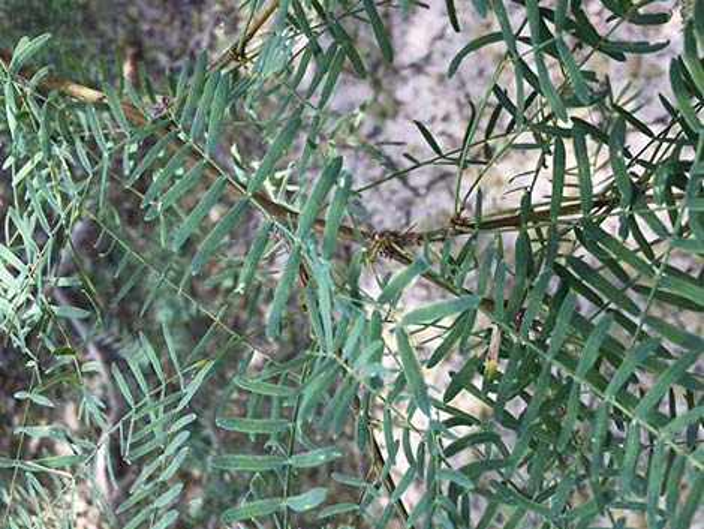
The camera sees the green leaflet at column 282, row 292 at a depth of 35 cm.
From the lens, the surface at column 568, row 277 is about 39 cm away.
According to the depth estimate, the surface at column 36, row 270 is 44 cm from the camera.
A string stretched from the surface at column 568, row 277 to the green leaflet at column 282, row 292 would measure 8 cm.
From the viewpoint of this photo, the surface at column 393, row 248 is 44 cm away.
